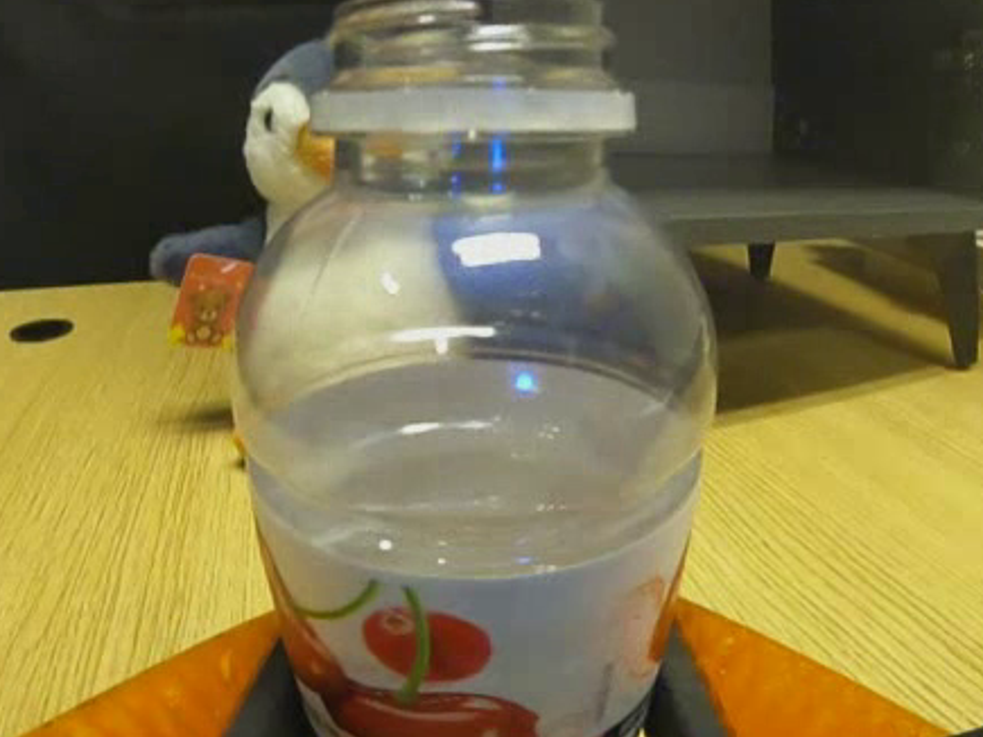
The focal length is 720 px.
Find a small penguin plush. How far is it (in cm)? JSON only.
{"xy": [288, 154], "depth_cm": 31.7}
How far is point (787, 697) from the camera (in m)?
0.09
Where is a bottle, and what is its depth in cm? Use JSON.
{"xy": [468, 328], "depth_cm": 8.0}
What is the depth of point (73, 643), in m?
0.20
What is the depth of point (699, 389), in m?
0.09
